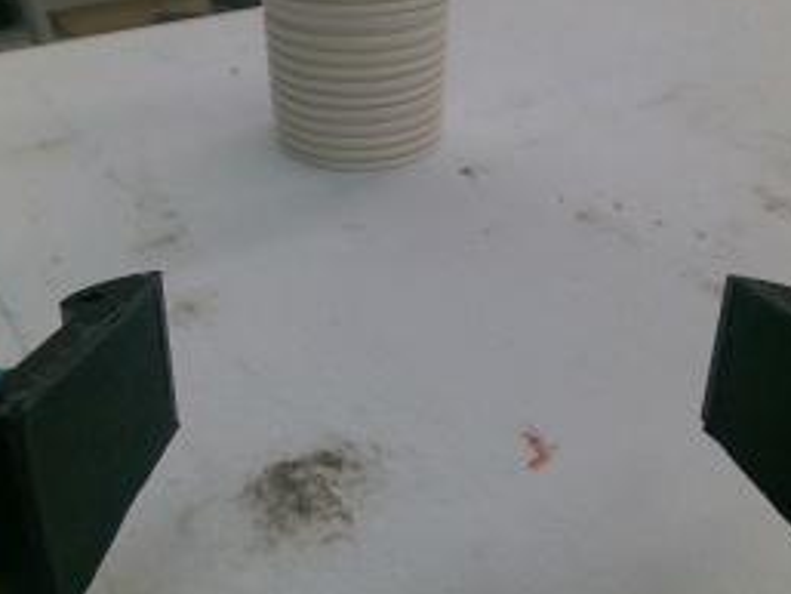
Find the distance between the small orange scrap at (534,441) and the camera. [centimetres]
16 cm
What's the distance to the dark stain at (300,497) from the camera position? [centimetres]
15 cm
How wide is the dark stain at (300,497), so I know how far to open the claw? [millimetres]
28 mm
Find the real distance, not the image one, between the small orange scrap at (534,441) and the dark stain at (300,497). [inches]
2 in
